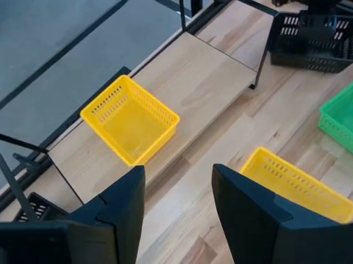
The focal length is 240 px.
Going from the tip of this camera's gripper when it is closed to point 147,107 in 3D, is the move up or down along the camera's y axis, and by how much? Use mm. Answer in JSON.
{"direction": "up", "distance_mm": 69}

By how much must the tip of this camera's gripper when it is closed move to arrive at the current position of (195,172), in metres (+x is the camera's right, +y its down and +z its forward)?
(0.035, 0.056, 0.345)

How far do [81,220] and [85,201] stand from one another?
0.394 m

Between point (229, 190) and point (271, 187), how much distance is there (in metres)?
0.377

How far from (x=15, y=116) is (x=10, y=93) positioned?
0.260m

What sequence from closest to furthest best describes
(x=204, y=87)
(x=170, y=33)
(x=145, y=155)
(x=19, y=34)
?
(x=145, y=155), (x=204, y=87), (x=170, y=33), (x=19, y=34)

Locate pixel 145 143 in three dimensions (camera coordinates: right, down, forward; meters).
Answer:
(-0.060, 0.022, 0.449)

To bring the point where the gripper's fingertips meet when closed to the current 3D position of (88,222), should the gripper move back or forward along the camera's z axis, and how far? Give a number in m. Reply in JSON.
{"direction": "back", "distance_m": 0.053}

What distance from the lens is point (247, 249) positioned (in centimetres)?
7.6

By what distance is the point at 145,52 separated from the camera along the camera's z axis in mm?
1777

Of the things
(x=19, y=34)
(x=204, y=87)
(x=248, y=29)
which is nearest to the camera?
(x=204, y=87)

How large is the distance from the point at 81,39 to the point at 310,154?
6.587 feet

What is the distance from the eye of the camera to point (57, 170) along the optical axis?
1.613 feet

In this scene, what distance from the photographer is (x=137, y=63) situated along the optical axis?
5.720ft

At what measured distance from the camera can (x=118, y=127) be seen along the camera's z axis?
1.528 feet

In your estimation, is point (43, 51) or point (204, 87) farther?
point (43, 51)

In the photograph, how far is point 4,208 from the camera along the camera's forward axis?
46.6 cm

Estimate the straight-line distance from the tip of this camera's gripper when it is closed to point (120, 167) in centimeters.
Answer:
34.0

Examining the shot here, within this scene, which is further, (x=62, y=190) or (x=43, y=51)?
(x=43, y=51)

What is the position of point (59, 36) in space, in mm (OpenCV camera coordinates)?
(-1036, -848, 2013)

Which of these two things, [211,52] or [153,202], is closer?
[153,202]

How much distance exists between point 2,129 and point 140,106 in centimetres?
170.8

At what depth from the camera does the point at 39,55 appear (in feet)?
6.395

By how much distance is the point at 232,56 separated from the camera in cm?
55.8

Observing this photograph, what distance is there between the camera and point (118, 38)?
1.884m

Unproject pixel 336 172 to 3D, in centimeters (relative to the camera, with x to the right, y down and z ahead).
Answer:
(27.1, 6.8, 42.6)

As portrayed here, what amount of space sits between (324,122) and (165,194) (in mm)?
306
